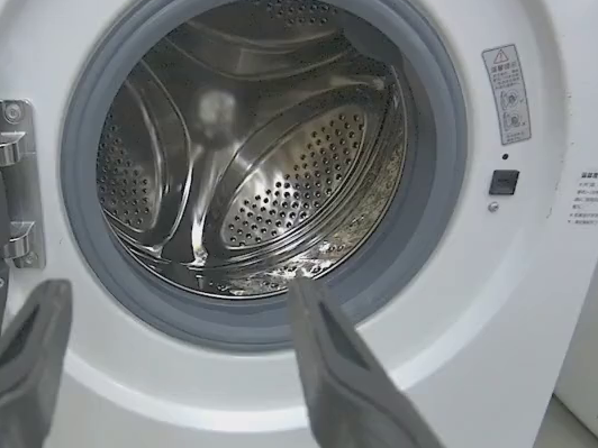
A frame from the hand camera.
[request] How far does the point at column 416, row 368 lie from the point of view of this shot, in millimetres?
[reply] 557 millimetres
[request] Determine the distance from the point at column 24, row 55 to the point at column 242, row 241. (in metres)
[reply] 0.52 metres
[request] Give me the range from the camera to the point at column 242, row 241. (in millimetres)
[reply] 874 millimetres
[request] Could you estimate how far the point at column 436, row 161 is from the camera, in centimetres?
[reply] 50 centimetres
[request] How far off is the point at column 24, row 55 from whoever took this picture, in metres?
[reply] 0.39 metres
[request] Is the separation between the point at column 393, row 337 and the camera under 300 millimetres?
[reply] no
